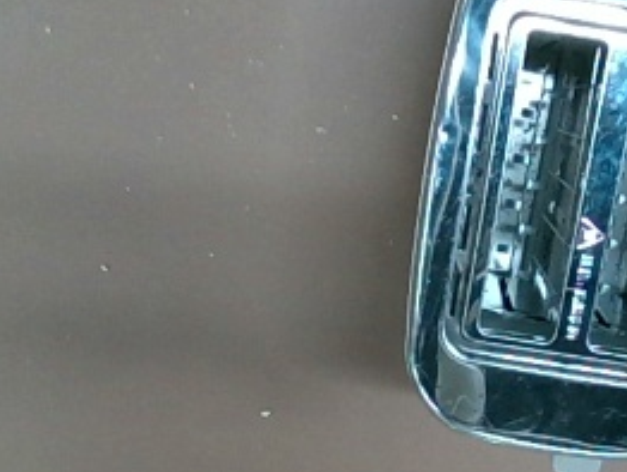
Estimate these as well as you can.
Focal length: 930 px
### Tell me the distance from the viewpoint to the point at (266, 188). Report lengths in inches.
24.1 in

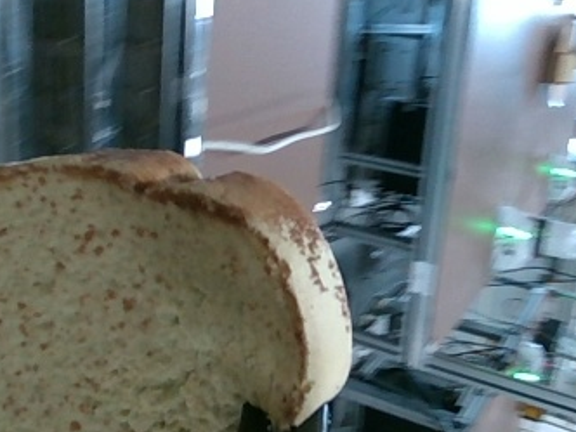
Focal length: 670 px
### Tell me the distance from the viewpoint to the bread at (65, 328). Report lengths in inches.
6.4 in

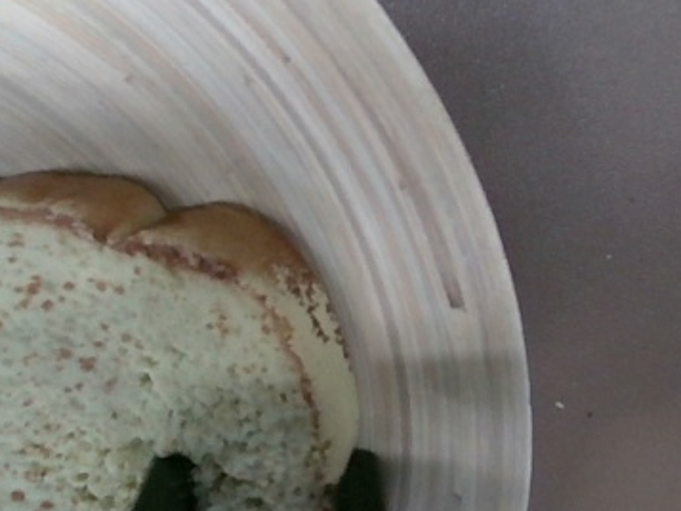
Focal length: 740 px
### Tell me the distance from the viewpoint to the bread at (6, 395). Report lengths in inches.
6.4 in

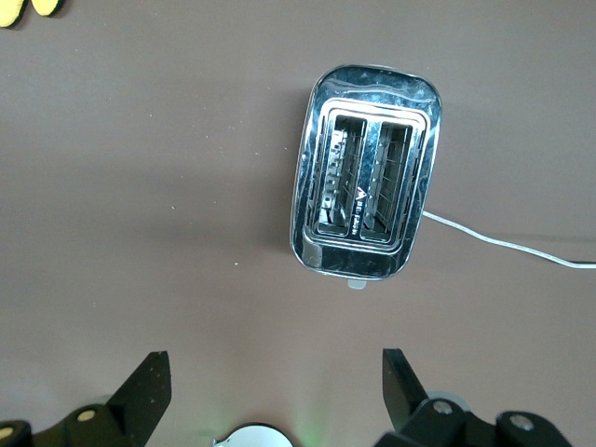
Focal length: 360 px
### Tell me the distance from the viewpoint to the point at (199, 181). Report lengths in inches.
23.8 in

